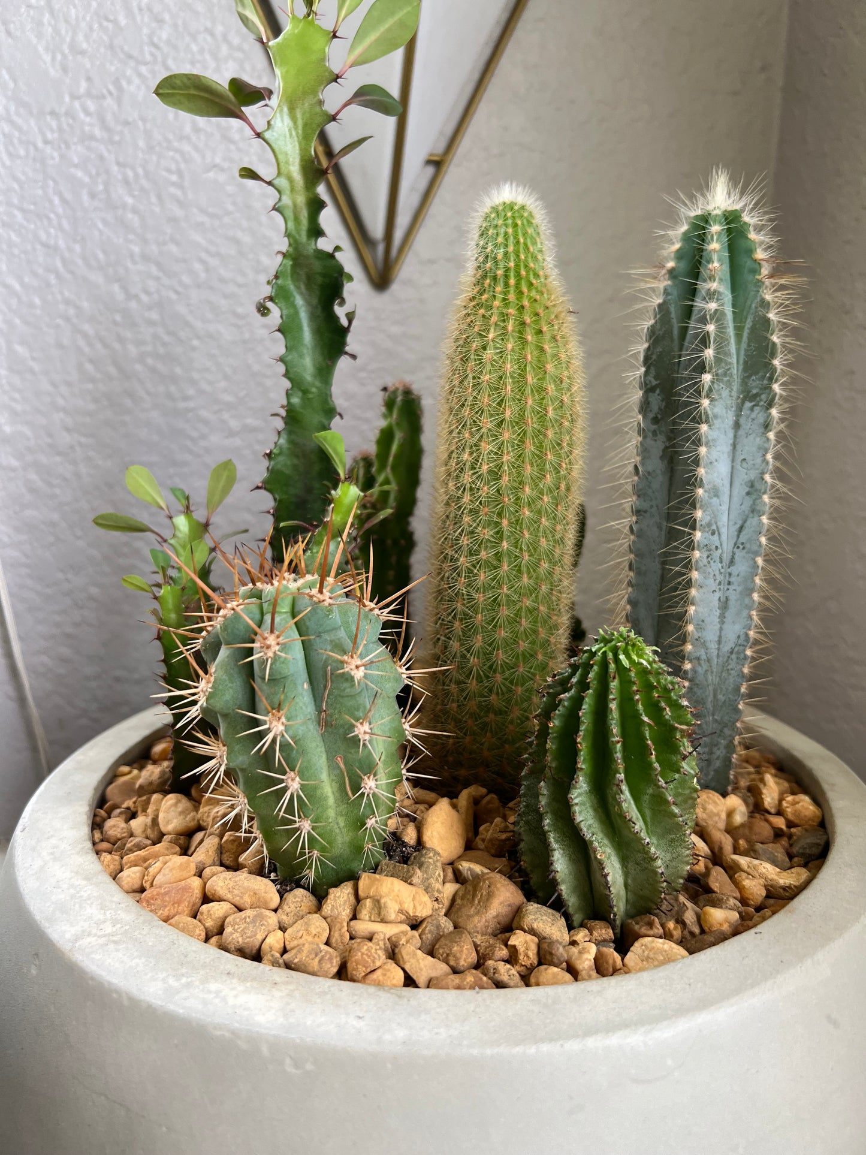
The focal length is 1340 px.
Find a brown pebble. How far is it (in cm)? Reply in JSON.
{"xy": [486, 904], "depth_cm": 36.4}
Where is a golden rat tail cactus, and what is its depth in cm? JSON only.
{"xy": [503, 495], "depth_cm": 41.4}
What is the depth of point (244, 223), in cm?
52.8
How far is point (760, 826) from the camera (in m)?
0.414
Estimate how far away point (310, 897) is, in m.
0.366
